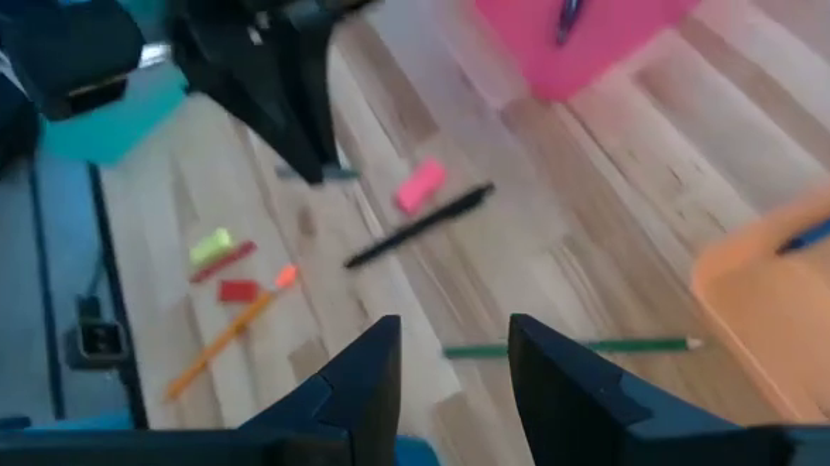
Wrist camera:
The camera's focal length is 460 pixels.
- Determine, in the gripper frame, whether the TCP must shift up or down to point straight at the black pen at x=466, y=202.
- down
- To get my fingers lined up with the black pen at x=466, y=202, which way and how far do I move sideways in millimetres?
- 29 millimetres right
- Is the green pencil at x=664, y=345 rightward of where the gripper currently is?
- yes
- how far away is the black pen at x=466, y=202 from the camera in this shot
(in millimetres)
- 364 millimetres
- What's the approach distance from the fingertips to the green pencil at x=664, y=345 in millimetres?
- 154 millimetres
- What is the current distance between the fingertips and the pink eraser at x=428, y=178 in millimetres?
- 286 millimetres
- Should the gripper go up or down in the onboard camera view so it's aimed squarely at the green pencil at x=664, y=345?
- down
